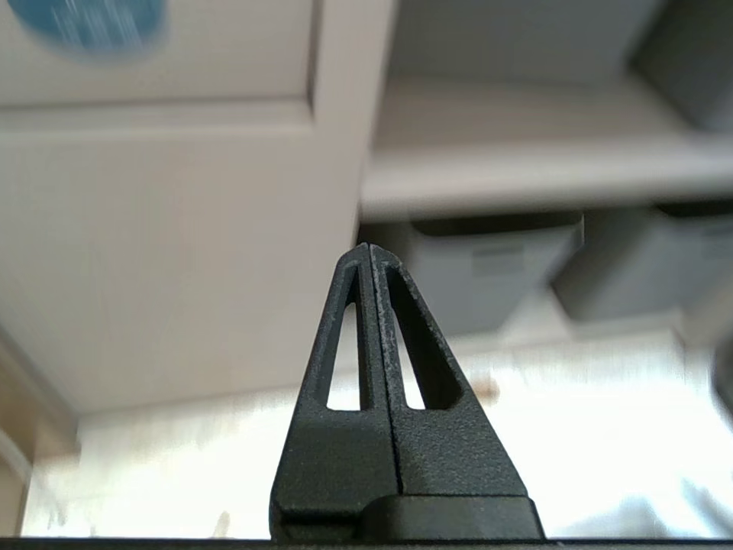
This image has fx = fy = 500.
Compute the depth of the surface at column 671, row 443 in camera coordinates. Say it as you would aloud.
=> ninety centimetres
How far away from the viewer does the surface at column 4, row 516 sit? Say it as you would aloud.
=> sixty-two centimetres
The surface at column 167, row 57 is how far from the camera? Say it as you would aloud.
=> thirty-seven centimetres
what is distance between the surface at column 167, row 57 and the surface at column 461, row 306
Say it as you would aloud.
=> fifty-eight centimetres
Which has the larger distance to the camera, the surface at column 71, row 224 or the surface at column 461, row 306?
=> the surface at column 461, row 306
